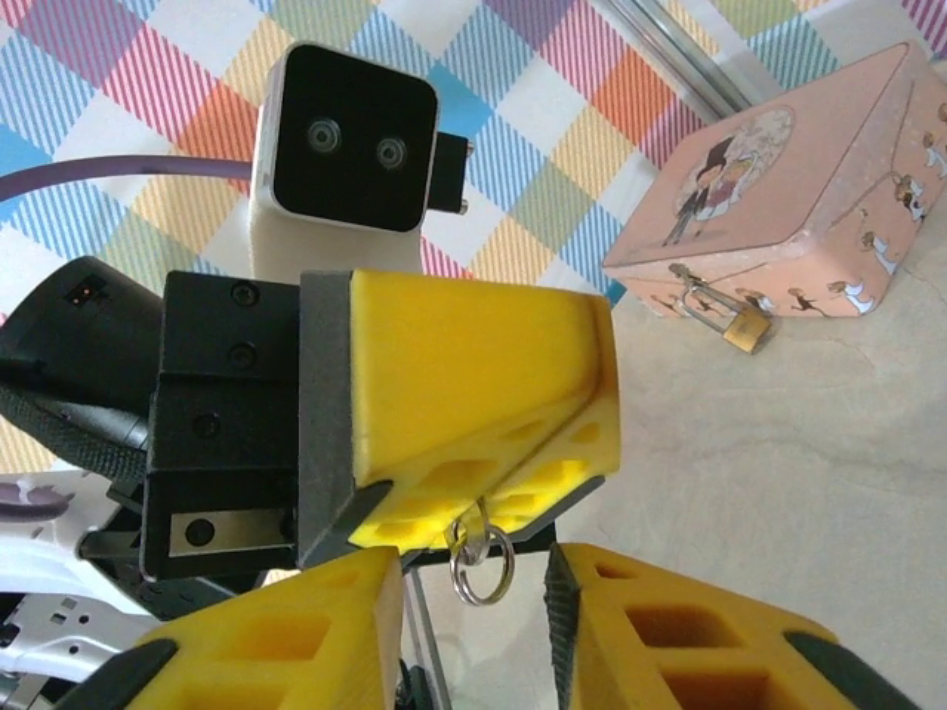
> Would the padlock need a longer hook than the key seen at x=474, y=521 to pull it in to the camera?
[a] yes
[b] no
a
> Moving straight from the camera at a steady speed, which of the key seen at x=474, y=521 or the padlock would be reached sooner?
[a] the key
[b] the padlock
a
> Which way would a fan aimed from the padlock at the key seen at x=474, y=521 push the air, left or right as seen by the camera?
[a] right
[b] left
b
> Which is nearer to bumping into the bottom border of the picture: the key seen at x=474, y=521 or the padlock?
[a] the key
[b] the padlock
a
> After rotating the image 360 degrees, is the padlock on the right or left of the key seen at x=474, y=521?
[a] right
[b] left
a
